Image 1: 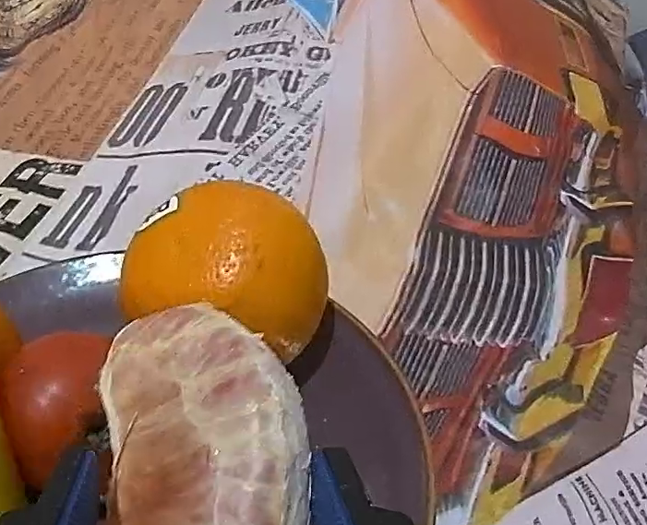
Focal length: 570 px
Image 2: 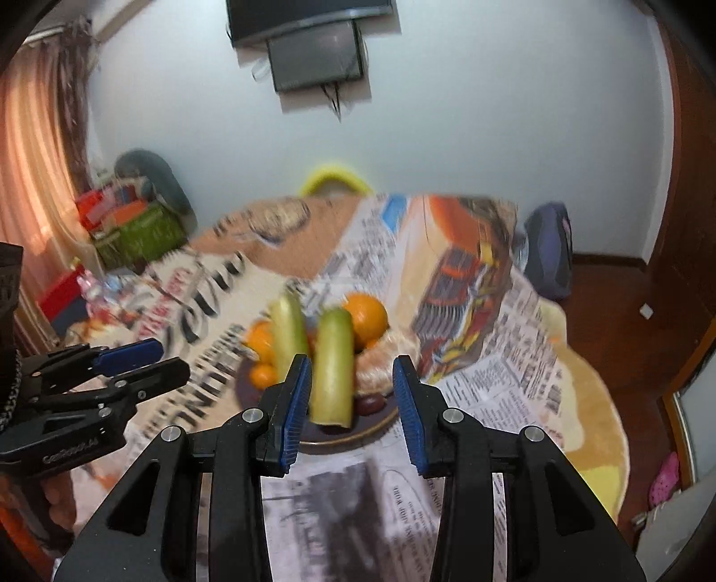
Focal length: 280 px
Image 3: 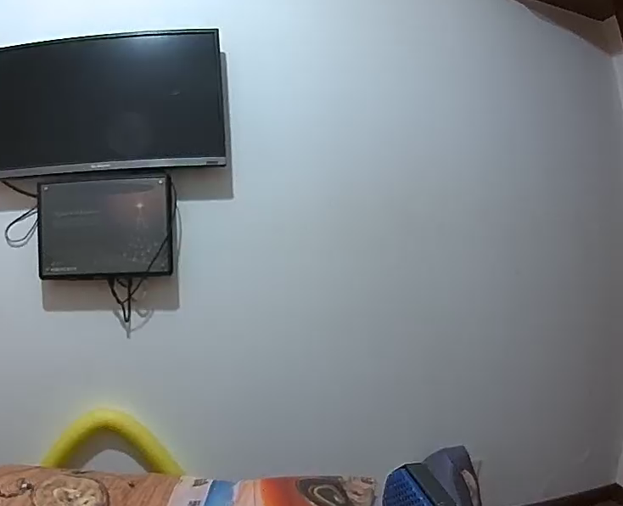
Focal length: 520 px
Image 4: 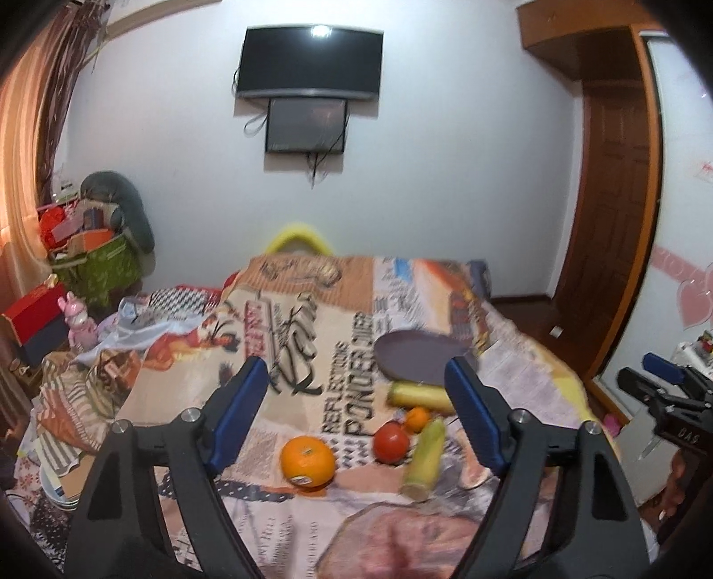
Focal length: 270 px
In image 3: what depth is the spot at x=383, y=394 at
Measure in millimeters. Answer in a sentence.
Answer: The camera sees the spot at x=383, y=394 at a depth of 1666 millimeters.
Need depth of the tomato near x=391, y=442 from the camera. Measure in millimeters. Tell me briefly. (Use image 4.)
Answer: The depth at the tomato near x=391, y=442 is 279 millimeters.
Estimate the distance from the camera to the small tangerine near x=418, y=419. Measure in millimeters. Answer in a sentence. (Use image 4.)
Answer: The estimated depth of the small tangerine near x=418, y=419 from the camera is 330 millimeters.
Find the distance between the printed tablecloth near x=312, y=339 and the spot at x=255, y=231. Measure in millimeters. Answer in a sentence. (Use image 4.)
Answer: The straight-line distance between the printed tablecloth near x=312, y=339 and the spot at x=255, y=231 is 1098 millimeters.
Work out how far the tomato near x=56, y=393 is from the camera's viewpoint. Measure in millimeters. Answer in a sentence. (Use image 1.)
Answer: The distance from the camera to the tomato near x=56, y=393 is 129 millimeters.
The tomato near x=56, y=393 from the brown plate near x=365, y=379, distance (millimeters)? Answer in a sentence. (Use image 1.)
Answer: Measured point to point, the tomato near x=56, y=393 and the brown plate near x=365, y=379 are 95 millimeters apart.
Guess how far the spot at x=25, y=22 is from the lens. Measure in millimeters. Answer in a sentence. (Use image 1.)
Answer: Seen from the camera, the spot at x=25, y=22 lies at a depth of 362 millimeters.
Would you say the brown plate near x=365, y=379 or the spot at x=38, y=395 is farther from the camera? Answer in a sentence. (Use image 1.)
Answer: Looking at the brown plate near x=365, y=379 and the spot at x=38, y=395, the one further back is the brown plate near x=365, y=379.
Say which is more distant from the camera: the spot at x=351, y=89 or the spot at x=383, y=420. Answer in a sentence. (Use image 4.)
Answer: Between the spot at x=351, y=89 and the spot at x=383, y=420, the object deeper in the scene is the spot at x=351, y=89.
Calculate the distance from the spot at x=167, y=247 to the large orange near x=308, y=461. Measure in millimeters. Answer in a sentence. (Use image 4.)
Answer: The spot at x=167, y=247 and the large orange near x=308, y=461 sit about 1577 millimeters from each other.
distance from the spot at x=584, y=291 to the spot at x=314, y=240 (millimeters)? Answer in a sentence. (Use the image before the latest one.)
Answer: The distance separating the spot at x=584, y=291 and the spot at x=314, y=240 is roughly 1124 millimeters.
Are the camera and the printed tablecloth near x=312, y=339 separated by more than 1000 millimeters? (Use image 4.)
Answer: no
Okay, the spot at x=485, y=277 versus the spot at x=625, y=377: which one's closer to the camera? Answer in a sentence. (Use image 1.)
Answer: The nearer to the camera, of the spot at x=485, y=277 and the spot at x=625, y=377, is the spot at x=625, y=377.
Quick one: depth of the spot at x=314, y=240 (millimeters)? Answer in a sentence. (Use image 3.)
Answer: The camera sees the spot at x=314, y=240 at a depth of 1630 millimeters.
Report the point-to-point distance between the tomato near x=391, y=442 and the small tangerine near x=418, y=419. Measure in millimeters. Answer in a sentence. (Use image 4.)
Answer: The 3D distance between the tomato near x=391, y=442 and the small tangerine near x=418, y=419 comes to 66 millimeters.
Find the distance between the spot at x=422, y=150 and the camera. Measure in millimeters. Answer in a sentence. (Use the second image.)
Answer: The estimated depth of the spot at x=422, y=150 from the camera is 1110 millimeters.
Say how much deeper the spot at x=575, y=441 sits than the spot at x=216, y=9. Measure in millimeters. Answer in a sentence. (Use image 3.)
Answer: Measured from the camera, the spot at x=575, y=441 sits behind the spot at x=216, y=9 by 272 millimeters.
